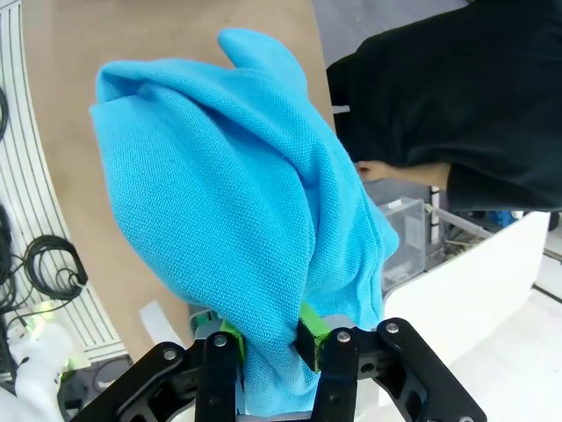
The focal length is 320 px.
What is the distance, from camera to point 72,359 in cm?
72.7

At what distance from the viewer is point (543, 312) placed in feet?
5.857

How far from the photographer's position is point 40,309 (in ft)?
2.162

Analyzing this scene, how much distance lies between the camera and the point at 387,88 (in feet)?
2.101

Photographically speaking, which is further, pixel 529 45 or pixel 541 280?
pixel 541 280

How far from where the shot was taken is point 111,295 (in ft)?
1.971

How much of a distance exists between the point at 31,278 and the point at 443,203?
93.26 inches

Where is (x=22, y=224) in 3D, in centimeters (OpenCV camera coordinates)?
(-63.6, 1.3, 60.3)

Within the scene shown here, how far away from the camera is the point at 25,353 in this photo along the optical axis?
551mm

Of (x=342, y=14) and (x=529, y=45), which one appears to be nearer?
(x=529, y=45)

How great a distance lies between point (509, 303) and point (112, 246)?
5.535 ft

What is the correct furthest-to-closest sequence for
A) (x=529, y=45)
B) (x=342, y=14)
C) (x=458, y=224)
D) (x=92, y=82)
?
(x=458, y=224), (x=342, y=14), (x=92, y=82), (x=529, y=45)

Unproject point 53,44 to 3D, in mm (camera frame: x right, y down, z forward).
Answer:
(-425, -326, 420)

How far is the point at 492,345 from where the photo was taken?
171.8 centimetres

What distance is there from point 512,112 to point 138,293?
793mm

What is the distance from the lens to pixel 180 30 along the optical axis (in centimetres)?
50.4

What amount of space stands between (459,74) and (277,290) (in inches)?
22.56
